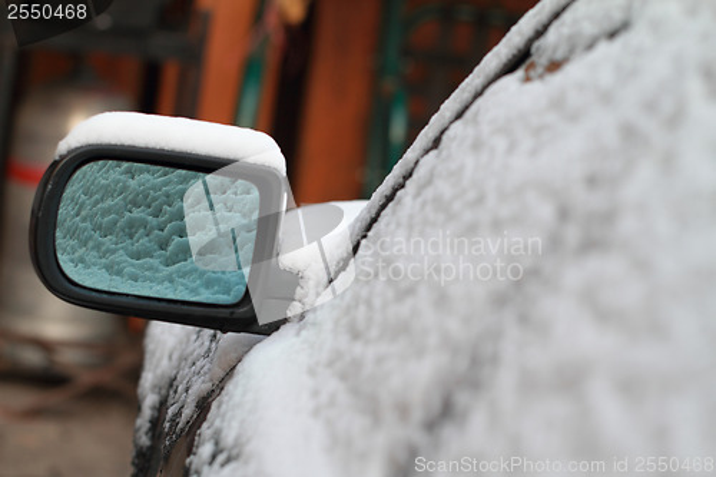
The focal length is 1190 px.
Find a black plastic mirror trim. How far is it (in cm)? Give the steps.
Position in the image: (153, 305)
Edges: (30, 222), (274, 257)
Size in pixels = sqrt((274 - 30)**2 + (257 - 222)**2) = 246 px
Physical size ~ 20.3 cm
Distance = focal length * physical size / size in pixels = 1190 * 20.3 / 246 = 98.2 cm
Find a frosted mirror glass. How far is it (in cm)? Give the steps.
Position in the image: (158, 232)
Edges: (57, 219), (254, 244)
Size in pixels = sqrt((254 - 57)**2 + (244 - 219)**2) = 199 px
Physical size ~ 16.9 cm
Distance = focal length * physical size / size in pixels = 1190 * 16.9 / 199 = 101.1 cm
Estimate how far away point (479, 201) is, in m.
0.815
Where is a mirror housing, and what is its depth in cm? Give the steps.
Position in the image: (179, 156)
Edges: (50, 165), (297, 277)
Size in pixels = sqrt((297 - 50)**2 + (277 - 165)**2) = 271 px
Physical size ~ 22.2 cm
Distance = focal length * physical size / size in pixels = 1190 * 22.2 / 271 = 97.5 cm
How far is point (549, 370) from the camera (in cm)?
73.1
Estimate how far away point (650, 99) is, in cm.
74.0
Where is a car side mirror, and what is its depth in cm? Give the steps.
Position in the image: (165, 222)
Edges: (36, 194), (297, 280)
Size in pixels = sqrt((297 - 36)**2 + (280 - 194)**2) = 275 px
Physical size ~ 23.1 cm
Distance = focal length * physical size / size in pixels = 1190 * 23.1 / 275 = 100.0 cm
